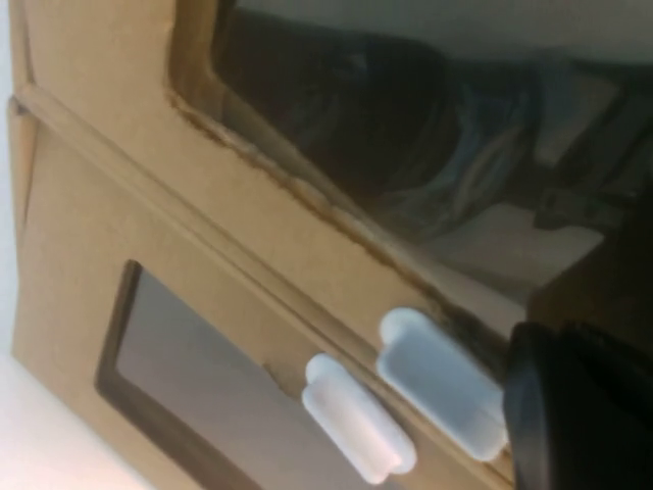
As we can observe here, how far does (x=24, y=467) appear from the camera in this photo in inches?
10.61

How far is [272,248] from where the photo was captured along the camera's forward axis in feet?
0.502

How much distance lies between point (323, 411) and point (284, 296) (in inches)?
1.21

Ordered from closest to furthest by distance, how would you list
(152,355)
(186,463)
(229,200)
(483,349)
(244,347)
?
(483,349)
(229,200)
(244,347)
(152,355)
(186,463)

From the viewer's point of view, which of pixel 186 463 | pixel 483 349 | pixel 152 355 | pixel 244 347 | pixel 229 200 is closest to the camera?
pixel 483 349

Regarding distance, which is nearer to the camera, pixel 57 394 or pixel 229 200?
pixel 229 200

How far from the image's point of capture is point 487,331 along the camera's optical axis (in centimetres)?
13.3

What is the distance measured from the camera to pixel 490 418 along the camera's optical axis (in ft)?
0.393

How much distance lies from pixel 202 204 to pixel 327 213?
1.46 inches

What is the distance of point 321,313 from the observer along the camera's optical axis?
0.507 ft

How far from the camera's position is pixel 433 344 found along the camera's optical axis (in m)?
0.126

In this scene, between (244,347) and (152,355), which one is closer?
(244,347)

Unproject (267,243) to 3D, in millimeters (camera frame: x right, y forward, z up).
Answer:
(-12, 153, 4)

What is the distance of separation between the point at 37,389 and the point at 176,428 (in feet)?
0.315

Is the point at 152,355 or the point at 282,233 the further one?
the point at 152,355

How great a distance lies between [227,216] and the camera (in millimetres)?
157

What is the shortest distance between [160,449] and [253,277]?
12.9 centimetres

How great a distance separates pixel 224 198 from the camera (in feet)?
0.506

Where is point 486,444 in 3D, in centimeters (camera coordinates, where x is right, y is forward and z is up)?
(3.2, 11.9, -3.6)

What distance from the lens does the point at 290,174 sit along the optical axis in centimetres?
14.4

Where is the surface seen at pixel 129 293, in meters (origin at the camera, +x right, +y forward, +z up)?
(-0.061, 0.202, -0.011)
